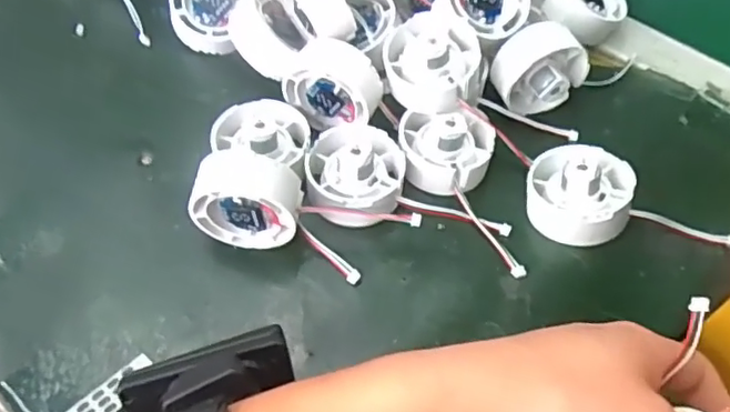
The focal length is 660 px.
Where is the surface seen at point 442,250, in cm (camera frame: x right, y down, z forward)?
(4.2, 2.4, 36.2)

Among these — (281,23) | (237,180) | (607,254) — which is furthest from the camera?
(281,23)

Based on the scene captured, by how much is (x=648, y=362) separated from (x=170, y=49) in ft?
1.126

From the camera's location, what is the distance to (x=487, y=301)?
1.115ft

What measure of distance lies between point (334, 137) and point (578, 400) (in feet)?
0.686

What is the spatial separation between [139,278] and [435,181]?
0.169 meters

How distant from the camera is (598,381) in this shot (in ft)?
0.745

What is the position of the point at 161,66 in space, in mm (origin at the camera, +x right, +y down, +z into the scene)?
(-131, -90, 424)

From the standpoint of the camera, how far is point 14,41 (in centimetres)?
50.0

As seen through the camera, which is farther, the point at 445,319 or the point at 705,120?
the point at 705,120

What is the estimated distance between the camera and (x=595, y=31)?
443mm

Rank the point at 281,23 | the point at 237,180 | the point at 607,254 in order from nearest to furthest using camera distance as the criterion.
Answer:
1. the point at 237,180
2. the point at 607,254
3. the point at 281,23

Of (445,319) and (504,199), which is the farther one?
(504,199)

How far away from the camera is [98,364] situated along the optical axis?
0.316 metres

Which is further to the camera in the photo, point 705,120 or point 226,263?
point 705,120

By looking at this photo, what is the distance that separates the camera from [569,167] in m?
0.352

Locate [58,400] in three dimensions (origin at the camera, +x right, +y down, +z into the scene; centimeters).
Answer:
(-14.1, 8.9, 30.3)

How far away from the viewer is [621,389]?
227 mm

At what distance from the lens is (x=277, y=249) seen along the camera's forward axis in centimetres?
36.1

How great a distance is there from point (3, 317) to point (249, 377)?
0.482 feet

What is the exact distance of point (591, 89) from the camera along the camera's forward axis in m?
0.433

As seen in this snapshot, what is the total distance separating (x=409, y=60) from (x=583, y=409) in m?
0.231

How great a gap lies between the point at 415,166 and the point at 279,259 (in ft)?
0.303
